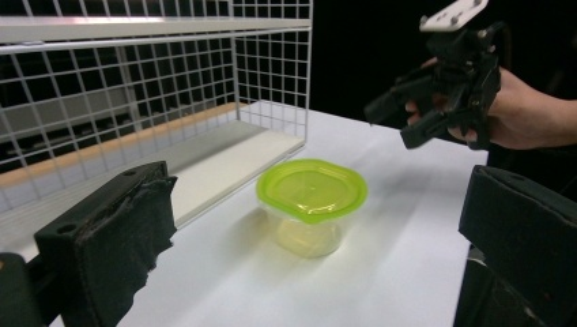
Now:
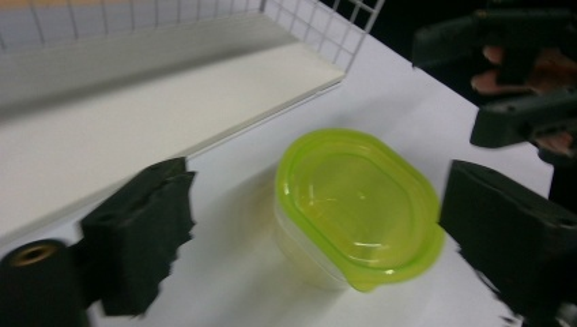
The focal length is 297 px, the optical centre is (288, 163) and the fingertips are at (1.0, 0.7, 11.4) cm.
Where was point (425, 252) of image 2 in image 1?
[355, 198]
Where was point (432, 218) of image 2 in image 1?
[358, 185]
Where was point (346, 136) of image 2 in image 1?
[297, 163]
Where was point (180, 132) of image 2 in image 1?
[196, 196]
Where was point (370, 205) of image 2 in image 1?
[319, 190]
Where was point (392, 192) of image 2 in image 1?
[332, 182]
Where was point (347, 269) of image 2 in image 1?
[304, 217]
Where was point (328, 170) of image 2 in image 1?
[290, 183]
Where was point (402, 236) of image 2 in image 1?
[342, 198]
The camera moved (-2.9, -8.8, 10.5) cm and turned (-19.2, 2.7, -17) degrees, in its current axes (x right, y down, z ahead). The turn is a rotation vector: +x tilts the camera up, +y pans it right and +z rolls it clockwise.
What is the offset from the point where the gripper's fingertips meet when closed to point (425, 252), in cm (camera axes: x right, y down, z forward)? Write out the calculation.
Match in image 1: (355, 198)
Lens distortion: small
With the camera's turn undone = (355, 198) rotated by (19.2, -2.7, 17) degrees = (343, 115)
Shift in y = 115 - 252 = -137 px
Pixels from centre = 115 - 163 = -48 px
Depth = (focal length * move down - pixels from centre * move ahead) / shift = (297 * (-8.8) - (-48) * 10.5) / (-137) = (-2613.6 - (-504)) / (-137) = -2109.6 / (-137) = 15.4 cm
Right of the camera = (x - centre x) * depth / focal length = (425 - 288) * 15.4 / 297 = 7.1 cm
Down from the camera = (y - centre y) * depth / focal length = (252 - 163) * 15.4 / 297 = 4.6 cm
From the fingertips = (right, down, depth) - fingertips = (7.1, 4.6, 15.4) - (1.0, 0.7, 11.4) = (6.1, 3.9, 4.0) cm
Between the fingers? no
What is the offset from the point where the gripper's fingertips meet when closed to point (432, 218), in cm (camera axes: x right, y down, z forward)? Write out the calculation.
Match in image 1: (358, 185)
Lens distortion: small
With the camera's turn undone = (358, 185) rotated by (19.2, -2.7, 17) degrees = (350, 103)
Shift in y = 103 - 218 = -115 px
Pixels from centre = 103 - 163 = -60 px
Depth = (focal length * move down - pixels from centre * move ahead) / shift = (297 * (-8.8) - (-60) * 10.5) / (-115) = (-2613.6 - (-630)) / (-115) = -1983.6 / (-115) = 17.2 cm
Right of the camera = (x - centre x) * depth / focal length = (432 - 288) * 17.2 / 297 = 8.3 cm
Down from the camera = (y - centre y) * depth / focal length = (218 - 163) * 17.2 / 297 = 3.2 cm
From the fingertips = (right, down, depth) - fingertips = (8.3, 3.2, 17.2) - (1.0, 0.7, 11.4) = (7.3, 2.5, 5.8) cm
Between the fingers? no
